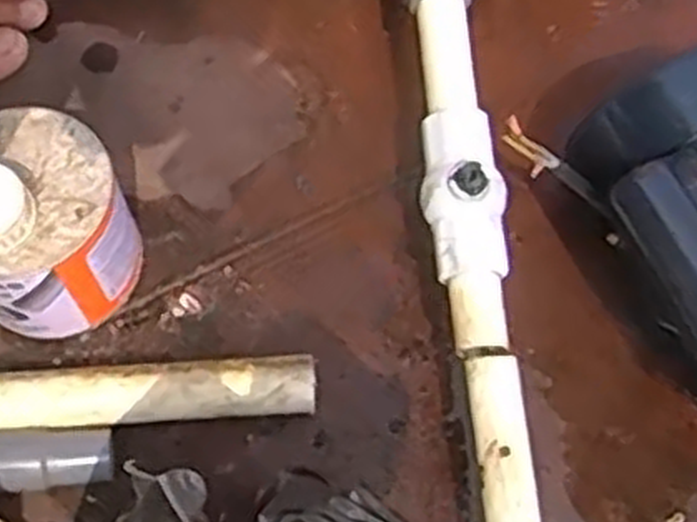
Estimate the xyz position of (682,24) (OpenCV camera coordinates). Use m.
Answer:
(0.229, -0.162, 0.690)

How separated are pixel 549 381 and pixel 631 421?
52 millimetres

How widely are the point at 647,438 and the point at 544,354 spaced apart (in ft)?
0.245

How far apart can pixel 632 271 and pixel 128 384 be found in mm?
308

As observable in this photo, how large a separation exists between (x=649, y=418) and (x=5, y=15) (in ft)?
1.537

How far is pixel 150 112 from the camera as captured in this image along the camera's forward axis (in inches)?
25.18

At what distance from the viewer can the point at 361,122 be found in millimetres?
648

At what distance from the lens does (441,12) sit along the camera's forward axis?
1.770 feet

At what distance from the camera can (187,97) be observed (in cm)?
64.5

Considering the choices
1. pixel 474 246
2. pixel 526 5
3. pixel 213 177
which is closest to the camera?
pixel 474 246

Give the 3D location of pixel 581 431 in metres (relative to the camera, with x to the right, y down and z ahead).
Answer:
(0.134, 0.098, 0.581)

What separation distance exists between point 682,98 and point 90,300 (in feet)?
1.100

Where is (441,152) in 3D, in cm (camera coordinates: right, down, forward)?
(4.8, -5.6, 51.8)

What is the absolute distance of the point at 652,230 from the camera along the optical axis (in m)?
0.485

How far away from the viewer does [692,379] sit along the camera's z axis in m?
0.597

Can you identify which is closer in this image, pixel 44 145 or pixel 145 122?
pixel 44 145

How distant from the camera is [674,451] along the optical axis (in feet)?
1.905

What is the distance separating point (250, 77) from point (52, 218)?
195mm

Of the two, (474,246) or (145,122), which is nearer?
(474,246)

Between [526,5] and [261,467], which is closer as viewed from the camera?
[261,467]

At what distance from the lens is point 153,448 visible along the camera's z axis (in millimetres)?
556

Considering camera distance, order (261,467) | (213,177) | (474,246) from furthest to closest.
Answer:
(213,177) → (261,467) → (474,246)

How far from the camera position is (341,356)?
592 mm
